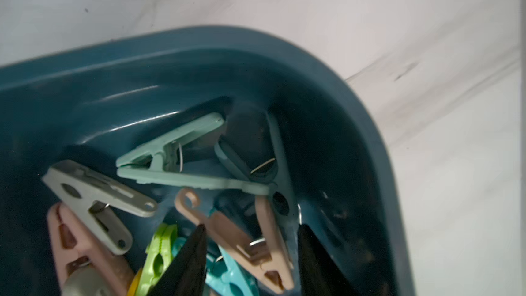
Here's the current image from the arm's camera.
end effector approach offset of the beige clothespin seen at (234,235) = 5 mm
